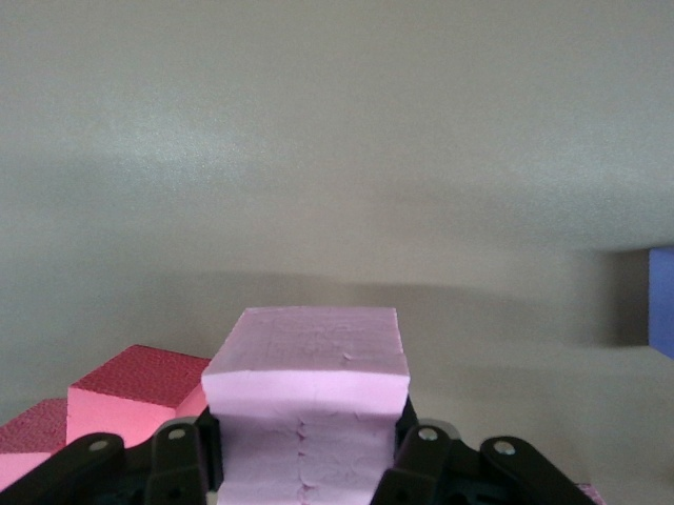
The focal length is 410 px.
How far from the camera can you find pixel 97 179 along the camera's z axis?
0.824 ft

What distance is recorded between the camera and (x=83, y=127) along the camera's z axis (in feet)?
0.808

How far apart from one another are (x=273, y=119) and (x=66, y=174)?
13.5cm

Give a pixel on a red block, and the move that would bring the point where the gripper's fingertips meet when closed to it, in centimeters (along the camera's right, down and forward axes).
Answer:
[137,384], offset (-10.2, 0.8, 6.0)

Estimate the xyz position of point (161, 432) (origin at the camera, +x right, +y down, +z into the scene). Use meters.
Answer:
(-0.051, 0.050, 0.115)

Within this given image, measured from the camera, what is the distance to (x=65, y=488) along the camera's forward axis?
9.2 cm

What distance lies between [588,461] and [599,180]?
0.178m

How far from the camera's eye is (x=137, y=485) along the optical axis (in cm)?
10.4

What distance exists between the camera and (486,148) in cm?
23.0

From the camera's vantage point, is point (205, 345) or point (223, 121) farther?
point (205, 345)

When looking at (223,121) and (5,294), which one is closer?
(223,121)

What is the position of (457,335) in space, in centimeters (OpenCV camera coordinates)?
(7.2, 4.8, 25.1)

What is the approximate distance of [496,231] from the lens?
0.238 metres

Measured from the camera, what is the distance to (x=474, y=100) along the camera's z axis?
0.226m

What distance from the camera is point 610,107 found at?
0.222 metres

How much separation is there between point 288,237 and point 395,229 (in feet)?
0.212

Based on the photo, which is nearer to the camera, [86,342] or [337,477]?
[337,477]

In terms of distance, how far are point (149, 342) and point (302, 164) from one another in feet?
0.508
